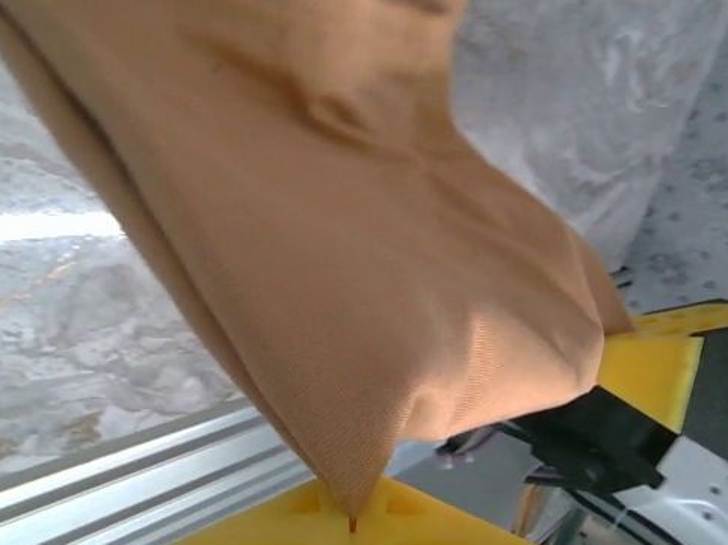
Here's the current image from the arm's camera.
### Say the depth of the spot at pixel [104, 246]. Roughly is fine.
About 21 cm.

### Is the spot at pixel [231, 325] more than 4 cm from where the picture was taken?
Yep.

### What's the distance from my viewpoint to the spot at pixel [675, 480]? Roughly is fine.
About 40 cm.

### How distant is the spot at pixel [91, 292] from the spot at pixel [104, 246]? Roughly is fine.
About 2 cm.

### which is deeper the spot at pixel [478, 101] or the spot at pixel [165, 322]
The spot at pixel [478, 101].

### quick q: the spot at pixel [91, 292] farther from cam than the spot at pixel [23, 151]?
Yep.

### Give me the direct distance from the spot at pixel [165, 322] to the spot at pixel [675, 480]. Roughly is fine.
About 36 cm.

